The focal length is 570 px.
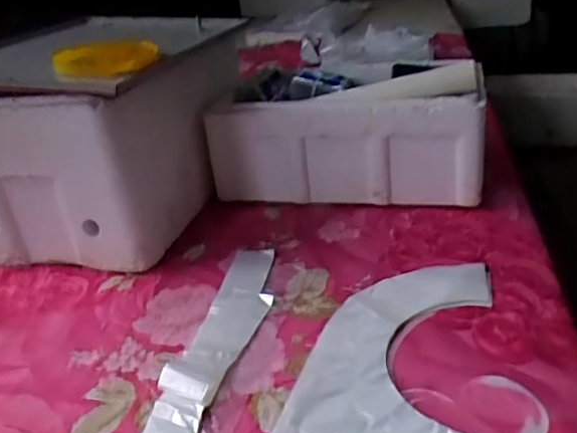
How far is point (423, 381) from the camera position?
1.713ft

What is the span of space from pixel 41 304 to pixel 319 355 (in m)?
0.351

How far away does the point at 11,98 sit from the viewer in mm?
631

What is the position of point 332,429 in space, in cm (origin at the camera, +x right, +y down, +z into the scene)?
(3.7, 17.9, 48.3)

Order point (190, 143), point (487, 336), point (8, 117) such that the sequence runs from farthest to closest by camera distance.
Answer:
point (190, 143)
point (8, 117)
point (487, 336)

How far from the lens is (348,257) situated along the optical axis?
28.28 inches

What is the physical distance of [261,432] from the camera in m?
0.493

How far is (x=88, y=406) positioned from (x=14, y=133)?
326 mm

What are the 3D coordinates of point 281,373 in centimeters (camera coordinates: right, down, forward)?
(-0.6, 14.8, 54.3)

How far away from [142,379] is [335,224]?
34.5cm

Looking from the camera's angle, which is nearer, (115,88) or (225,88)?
(115,88)

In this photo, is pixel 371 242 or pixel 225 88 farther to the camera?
pixel 225 88

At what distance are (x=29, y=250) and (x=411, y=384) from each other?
532 millimetres

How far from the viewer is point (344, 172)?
850mm

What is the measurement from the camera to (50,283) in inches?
28.39

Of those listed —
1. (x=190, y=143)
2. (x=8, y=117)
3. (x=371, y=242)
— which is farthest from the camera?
(x=190, y=143)

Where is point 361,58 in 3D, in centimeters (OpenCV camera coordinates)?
(23.4, -50.7, 183.8)

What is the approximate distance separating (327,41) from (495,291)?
163.6 centimetres

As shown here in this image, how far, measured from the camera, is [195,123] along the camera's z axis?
81.1cm

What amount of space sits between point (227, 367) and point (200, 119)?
39.2 centimetres

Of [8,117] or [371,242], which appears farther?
[371,242]

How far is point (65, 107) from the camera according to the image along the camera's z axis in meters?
0.633

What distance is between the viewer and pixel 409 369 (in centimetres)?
53.7
